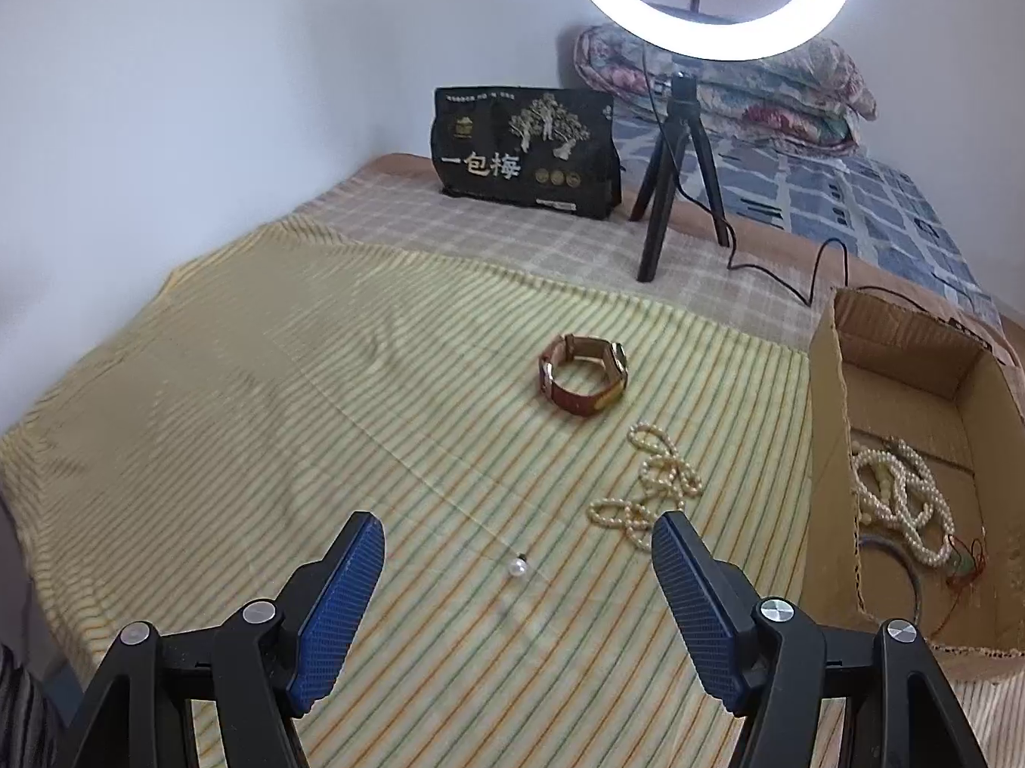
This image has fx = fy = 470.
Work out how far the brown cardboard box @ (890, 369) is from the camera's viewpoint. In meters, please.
approx. 0.283 meters
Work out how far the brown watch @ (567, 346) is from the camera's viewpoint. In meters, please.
approx. 0.311 meters
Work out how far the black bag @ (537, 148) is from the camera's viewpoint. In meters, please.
approx. 0.472 meters
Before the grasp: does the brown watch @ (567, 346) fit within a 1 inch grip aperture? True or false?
false
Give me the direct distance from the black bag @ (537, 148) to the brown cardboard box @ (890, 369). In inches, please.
approx. 16.6 inches
